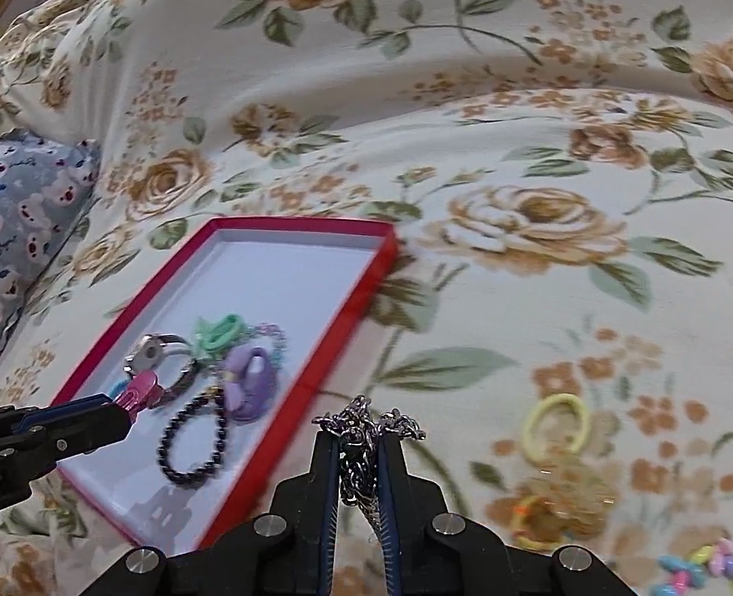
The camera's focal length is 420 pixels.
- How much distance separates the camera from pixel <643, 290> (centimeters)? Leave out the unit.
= 22.9
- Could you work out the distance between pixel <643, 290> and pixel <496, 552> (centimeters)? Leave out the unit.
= 23.5
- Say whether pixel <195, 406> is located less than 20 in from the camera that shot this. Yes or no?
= Yes.
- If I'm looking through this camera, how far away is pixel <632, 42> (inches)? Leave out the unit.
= 14.0
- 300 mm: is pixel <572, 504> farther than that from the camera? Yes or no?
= No.
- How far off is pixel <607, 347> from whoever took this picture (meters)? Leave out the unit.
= 0.211
